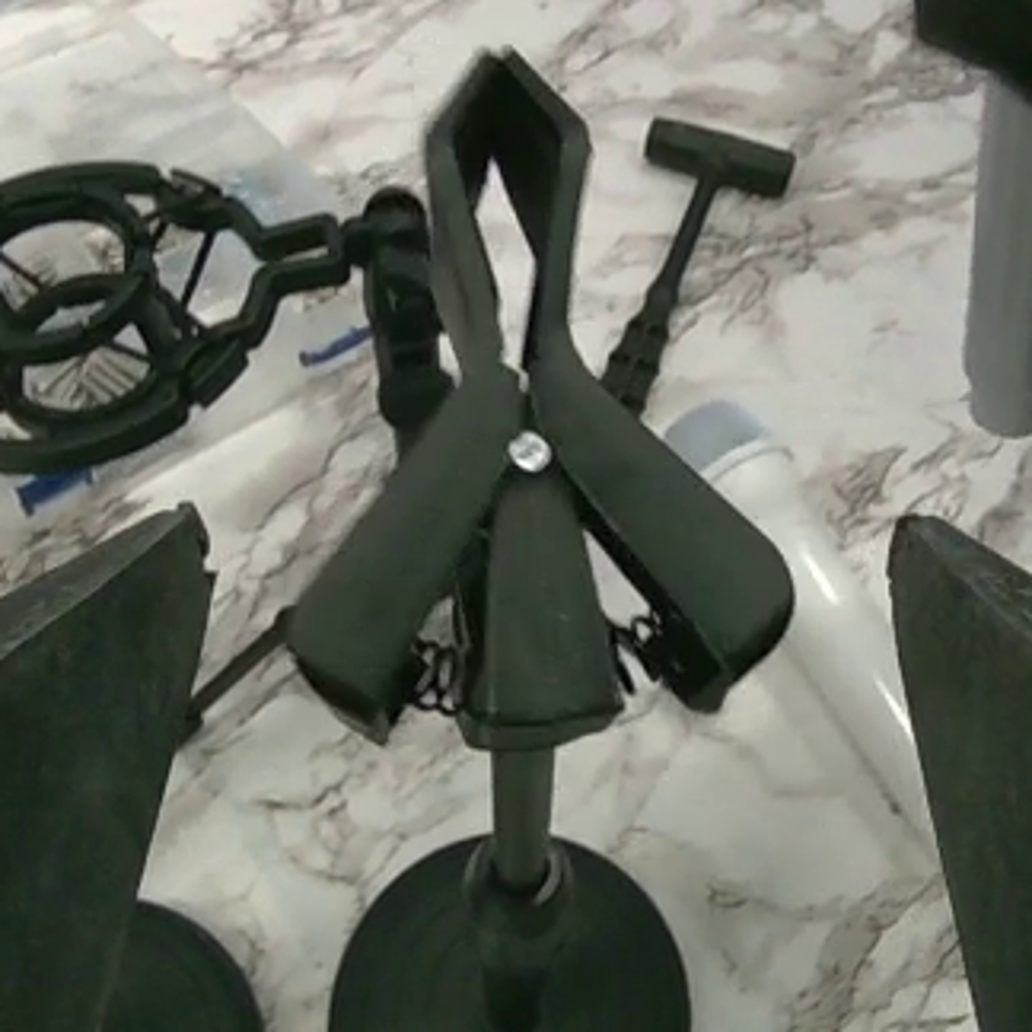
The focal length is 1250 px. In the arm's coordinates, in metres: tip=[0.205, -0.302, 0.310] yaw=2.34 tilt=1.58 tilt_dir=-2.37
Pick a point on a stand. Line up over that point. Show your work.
Stand: at (511, 998)
Going straight down, the gripper lands at: (547, 548)
Gap right in the picture ≈ 0.001 m
Gap up in the picture ≈ 0.011 m, ignoring height (the point only appears below the landing spot because of the viewpoint)
Picture right, in the arm's axes = (cos(yaw), sin(yaw)) = (cos(2.34), sin(2.34)) = (-0.696, 0.718)
Picture up, in the arm's axes = (-sin(yaw), cos(yaw)) = (-0.718, -0.696)
Move = gap right × picture right + gap up × picture up = 0.001 × (-0.696, 0.718) + 0.011 × (-0.718, -0.696) = (-0.009, -0.007) m
New position = tip + move = (0.205, -0.302) + (-0.009, -0.007) = (0.196, -0.309) m
Length of the move = √((-0.009)² + (-0.007)²) = 0.011 m
Lined up before moving (within 0.02 m)? 0.011 < 0.02, so yes
